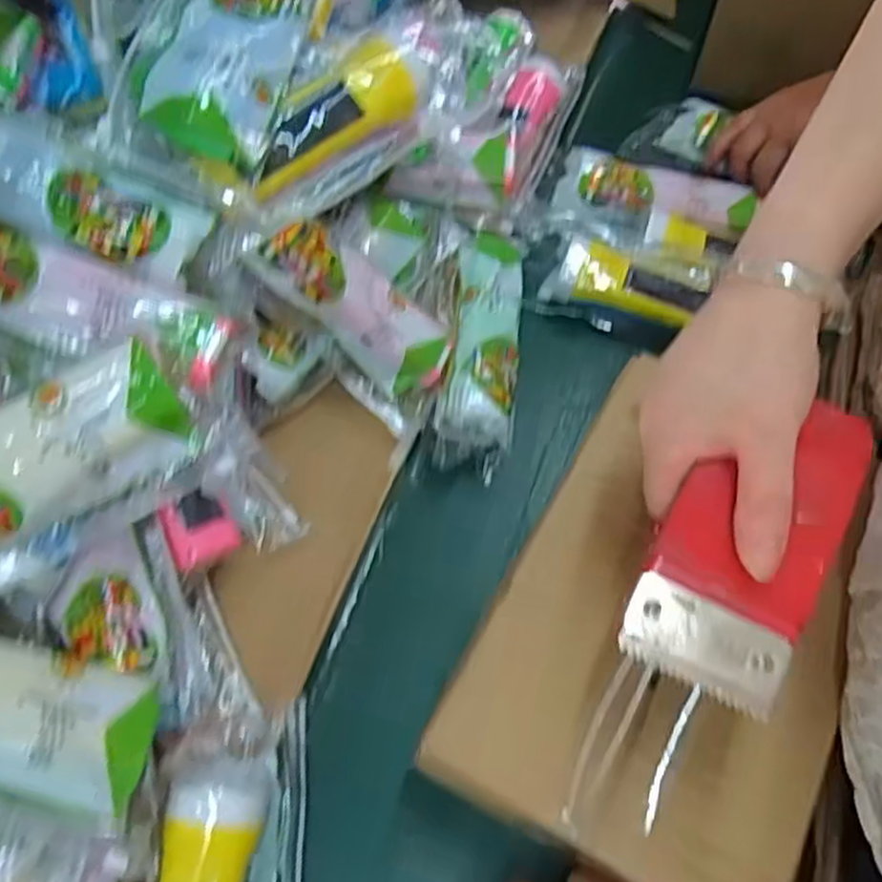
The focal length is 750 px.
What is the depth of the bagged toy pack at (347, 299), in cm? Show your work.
Edge pixels: (272, 231), (440, 382)
Physical size ≈ 15.1 cm
Size in pixels = √((440 - 272)² + (382 - 231)²) = 226 px
Distance from the camera = focal length · physical size / size in pixels = 750 · 15.1 / 226 = 50.1 cm
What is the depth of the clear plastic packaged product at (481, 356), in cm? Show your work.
Edge pixels: (490, 232), (460, 465)
Physical size ≈ 17.4 cm
Size in pixels = √((490 - 460)² + (465 - 232)²) = 235 px
Distance from the camera = focal length · physical size / size in pixels = 750 · 17.4 / 235 = 55.5 cm
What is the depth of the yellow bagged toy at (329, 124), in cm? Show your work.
Edge pixels: (254, 199), (423, 62)
Physical size ≈ 13.5 cm
Size in pixels = √((423 - 254)² + (199 - 62)²) = 218 px
Distance from the camera = focal length · physical size / size in pixels = 750 · 13.5 / 218 = 46.4 cm
